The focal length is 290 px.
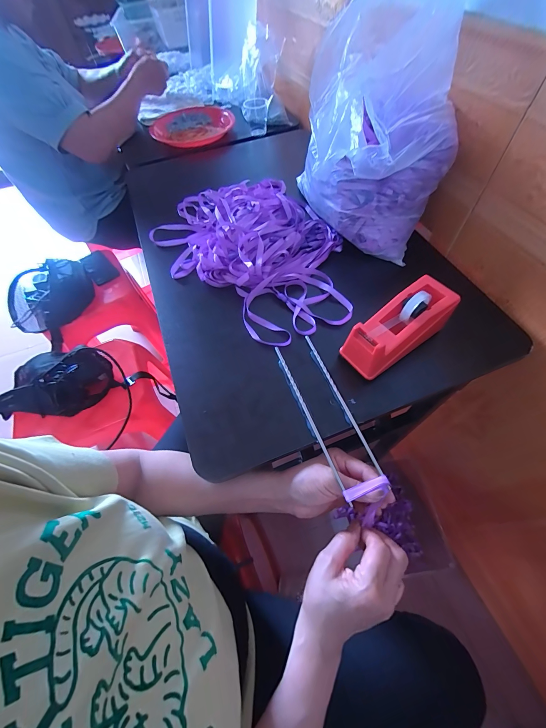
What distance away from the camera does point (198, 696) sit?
20.5 centimetres

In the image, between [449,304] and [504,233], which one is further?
[504,233]

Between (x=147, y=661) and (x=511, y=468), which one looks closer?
(x=147, y=661)

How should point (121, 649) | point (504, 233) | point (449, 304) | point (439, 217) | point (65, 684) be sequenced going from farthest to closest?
point (439, 217) > point (504, 233) > point (449, 304) > point (121, 649) > point (65, 684)

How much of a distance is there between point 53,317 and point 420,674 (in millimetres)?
1121

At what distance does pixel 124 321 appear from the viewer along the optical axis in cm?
95.0

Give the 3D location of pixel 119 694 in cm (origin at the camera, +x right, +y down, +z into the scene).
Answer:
(-9.2, 19.8, 17.5)

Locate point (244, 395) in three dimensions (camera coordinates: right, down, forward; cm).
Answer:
(-3.9, 4.3, 39.0)

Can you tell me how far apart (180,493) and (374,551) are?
8.99 inches

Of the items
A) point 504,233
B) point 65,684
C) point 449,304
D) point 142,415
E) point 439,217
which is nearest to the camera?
point 65,684

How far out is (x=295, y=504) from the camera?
343mm

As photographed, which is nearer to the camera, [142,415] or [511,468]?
[511,468]

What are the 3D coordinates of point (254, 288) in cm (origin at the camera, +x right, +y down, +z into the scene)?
(-3.2, -12.5, 48.4)

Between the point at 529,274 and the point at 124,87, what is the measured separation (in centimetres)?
119.7

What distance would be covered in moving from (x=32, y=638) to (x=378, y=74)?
60.5cm

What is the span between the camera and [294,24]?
0.80m

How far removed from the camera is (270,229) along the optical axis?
50.7 cm

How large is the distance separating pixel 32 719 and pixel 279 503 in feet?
0.81

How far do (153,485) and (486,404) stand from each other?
607 mm

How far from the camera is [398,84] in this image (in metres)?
0.37

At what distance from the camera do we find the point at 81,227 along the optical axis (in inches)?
40.79

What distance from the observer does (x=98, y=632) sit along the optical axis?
0.18m

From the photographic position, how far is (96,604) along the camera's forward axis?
0.19 meters
